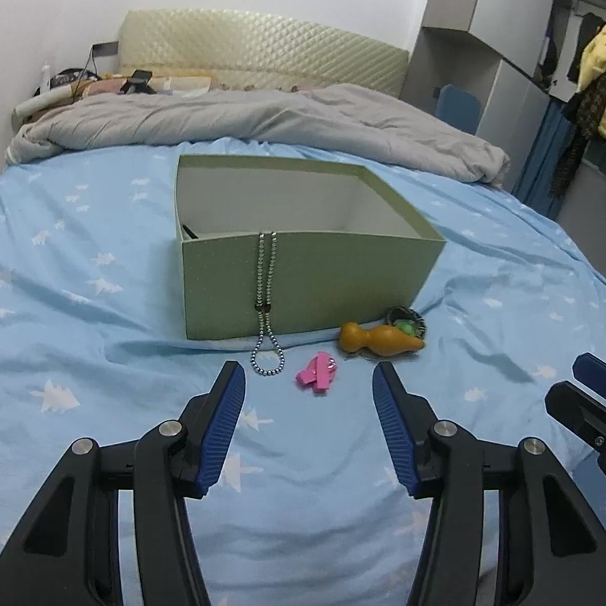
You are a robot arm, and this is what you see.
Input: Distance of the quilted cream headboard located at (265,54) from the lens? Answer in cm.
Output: ~140.4 centimetres.
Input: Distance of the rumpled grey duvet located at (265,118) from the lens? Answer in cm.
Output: ~70.7 centimetres.
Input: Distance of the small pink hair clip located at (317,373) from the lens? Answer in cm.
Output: ~25.1 centimetres.
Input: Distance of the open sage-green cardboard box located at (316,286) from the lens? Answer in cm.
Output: ~26.6 centimetres.
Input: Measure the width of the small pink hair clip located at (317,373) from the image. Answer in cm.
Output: ~3.4 centimetres.
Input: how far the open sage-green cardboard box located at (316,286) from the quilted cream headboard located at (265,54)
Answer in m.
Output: ~1.750 metres.
